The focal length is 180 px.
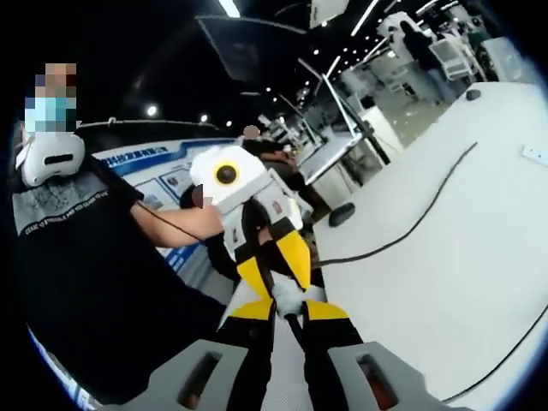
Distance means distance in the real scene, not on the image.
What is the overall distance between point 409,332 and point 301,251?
0.718 feet

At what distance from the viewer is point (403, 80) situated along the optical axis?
7.965ft

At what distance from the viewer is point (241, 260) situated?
0.159 m

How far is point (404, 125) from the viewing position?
2353 millimetres

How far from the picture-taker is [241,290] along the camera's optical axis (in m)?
0.334

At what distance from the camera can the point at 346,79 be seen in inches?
137.60

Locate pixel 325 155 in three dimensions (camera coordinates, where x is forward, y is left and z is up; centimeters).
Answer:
(71.1, -18.2, 23.9)

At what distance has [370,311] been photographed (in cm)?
25.2

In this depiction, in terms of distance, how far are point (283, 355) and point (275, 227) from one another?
0.255 meters

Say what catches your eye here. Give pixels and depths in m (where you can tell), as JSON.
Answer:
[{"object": "short black cable", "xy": [295, 329]}, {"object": "gland", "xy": [286, 296], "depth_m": 0.116}]

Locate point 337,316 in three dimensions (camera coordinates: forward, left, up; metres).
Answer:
(0.080, -0.029, -0.053)

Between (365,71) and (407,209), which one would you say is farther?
(365,71)

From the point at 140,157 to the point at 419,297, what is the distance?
2374 millimetres

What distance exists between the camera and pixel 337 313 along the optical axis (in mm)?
82

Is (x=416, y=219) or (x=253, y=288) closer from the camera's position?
(x=253, y=288)

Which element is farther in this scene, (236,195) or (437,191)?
(437,191)

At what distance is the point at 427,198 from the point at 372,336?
12.53 inches

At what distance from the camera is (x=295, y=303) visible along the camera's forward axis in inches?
4.34
